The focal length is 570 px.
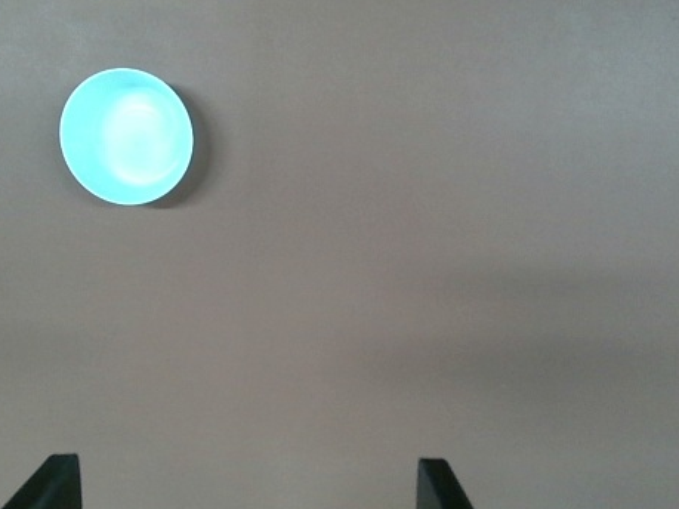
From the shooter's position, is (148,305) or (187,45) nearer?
(187,45)

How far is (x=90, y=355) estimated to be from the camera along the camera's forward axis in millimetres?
576

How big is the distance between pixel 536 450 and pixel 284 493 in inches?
10.84

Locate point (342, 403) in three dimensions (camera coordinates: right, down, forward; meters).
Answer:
(0.002, 0.157, 0.603)

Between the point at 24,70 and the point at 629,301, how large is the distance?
0.637 metres

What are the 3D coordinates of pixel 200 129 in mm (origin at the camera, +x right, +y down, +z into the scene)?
(-134, -120, 541)

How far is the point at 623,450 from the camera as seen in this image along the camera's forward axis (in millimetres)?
633

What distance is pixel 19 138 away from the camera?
531mm

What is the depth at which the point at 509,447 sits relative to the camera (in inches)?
24.60

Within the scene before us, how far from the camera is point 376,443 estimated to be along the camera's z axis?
0.615 meters

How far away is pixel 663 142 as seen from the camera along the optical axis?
573 mm

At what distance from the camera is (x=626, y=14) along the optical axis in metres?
0.548

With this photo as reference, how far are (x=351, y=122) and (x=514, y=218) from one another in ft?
0.609

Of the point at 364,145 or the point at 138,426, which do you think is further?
the point at 138,426

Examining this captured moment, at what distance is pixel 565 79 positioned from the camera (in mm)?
555

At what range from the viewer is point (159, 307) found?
57.1cm

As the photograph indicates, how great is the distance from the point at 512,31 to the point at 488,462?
43.8cm

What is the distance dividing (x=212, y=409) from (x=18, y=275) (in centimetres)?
24.2

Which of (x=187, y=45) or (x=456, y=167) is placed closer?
(x=187, y=45)

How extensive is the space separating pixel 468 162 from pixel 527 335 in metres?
0.189

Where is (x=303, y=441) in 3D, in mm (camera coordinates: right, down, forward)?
(-39, 201, 609)
